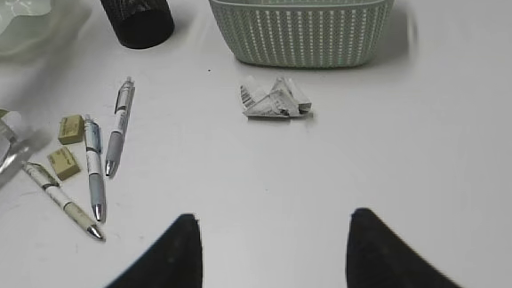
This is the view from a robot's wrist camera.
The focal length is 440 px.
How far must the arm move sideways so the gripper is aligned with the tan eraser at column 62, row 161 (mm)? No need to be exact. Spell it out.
Left by two hundred ten millimetres
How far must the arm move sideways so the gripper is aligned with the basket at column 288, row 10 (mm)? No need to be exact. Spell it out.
Right by twenty millimetres
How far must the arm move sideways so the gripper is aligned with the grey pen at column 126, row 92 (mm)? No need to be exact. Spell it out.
Left by one hundred sixty-six millimetres
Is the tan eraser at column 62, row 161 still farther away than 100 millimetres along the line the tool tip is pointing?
Yes
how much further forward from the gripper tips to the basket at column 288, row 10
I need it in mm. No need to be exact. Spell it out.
Three hundred sixty millimetres
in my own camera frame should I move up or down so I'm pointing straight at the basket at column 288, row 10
Up
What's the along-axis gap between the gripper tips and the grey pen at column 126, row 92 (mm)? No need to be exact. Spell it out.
Three hundred ninety-nine millimetres
